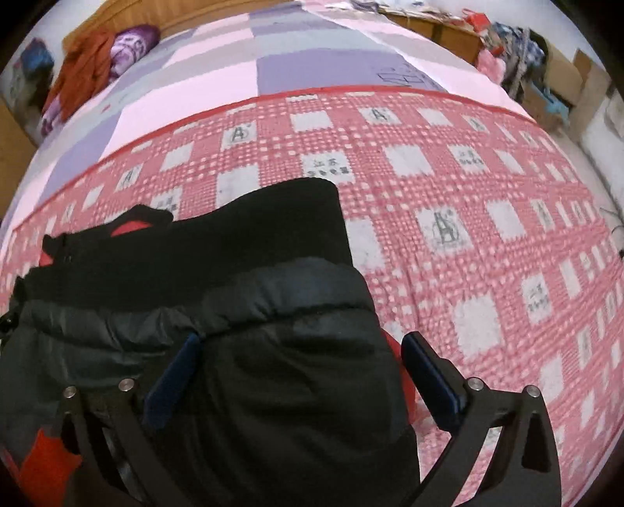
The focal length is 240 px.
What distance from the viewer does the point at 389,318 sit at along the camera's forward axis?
0.473 feet

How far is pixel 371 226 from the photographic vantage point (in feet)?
0.56

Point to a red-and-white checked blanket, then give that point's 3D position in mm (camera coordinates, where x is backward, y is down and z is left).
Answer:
(468, 195), at (-181, -62, -154)

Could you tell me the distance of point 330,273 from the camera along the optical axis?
0.12m

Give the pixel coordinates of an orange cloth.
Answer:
(85, 66)

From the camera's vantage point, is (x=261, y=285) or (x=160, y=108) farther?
(x=160, y=108)

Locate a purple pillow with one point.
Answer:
(132,43)

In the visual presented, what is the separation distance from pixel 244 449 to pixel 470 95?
565mm

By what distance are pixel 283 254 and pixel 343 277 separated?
0.04 meters

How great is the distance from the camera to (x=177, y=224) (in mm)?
176

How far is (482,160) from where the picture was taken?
0.666 ft

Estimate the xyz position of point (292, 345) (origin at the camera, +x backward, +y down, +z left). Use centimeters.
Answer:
(-10.8, 4.0, 0.6)

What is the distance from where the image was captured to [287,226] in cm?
15.8

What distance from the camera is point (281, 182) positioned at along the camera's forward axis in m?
0.18

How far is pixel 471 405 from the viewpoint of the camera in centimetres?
5.2

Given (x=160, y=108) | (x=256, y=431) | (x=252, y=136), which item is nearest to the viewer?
(x=256, y=431)

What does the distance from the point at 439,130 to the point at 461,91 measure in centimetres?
21.7

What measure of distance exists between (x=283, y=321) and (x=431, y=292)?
0.10 meters

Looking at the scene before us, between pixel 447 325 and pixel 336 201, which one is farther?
pixel 336 201

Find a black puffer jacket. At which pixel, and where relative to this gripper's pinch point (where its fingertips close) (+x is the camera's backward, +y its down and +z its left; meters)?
(253,242), offset (-0.028, -0.049, 0.036)

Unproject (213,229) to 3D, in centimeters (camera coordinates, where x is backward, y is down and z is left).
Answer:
(-16.7, -2.4, 6.8)
